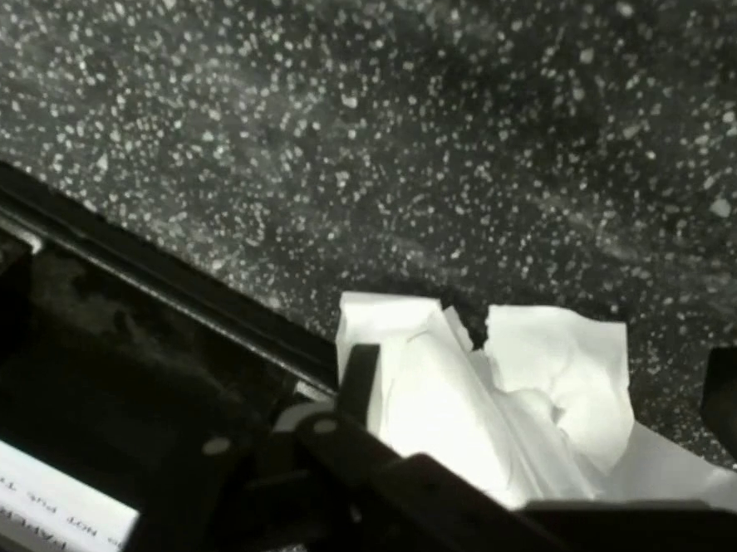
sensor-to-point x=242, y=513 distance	10.7 cm
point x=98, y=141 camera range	19.1 cm
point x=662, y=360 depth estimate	17.1 cm
